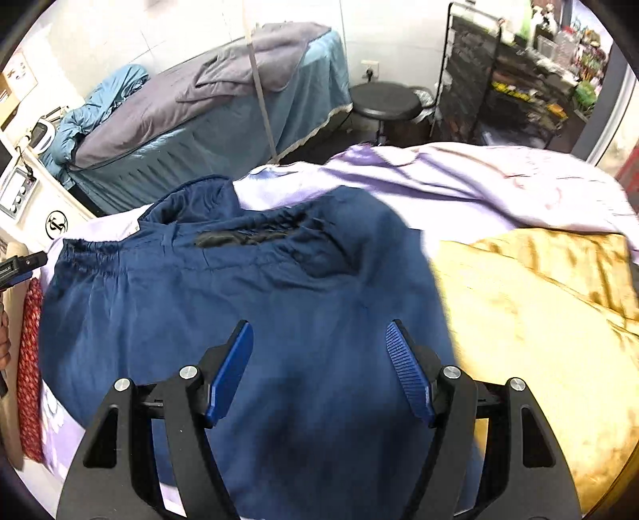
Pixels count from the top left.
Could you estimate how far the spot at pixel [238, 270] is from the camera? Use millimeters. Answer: Approximately 212 millimeters
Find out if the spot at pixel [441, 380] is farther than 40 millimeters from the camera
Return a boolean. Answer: True
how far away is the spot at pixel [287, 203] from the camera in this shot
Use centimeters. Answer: Approximately 30.9 centimeters
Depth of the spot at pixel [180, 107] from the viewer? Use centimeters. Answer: Approximately 56.1 centimeters
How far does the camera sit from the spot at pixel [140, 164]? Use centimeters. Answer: Approximately 81.6 centimeters
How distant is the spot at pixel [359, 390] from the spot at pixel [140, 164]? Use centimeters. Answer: Approximately 116.8 centimeters
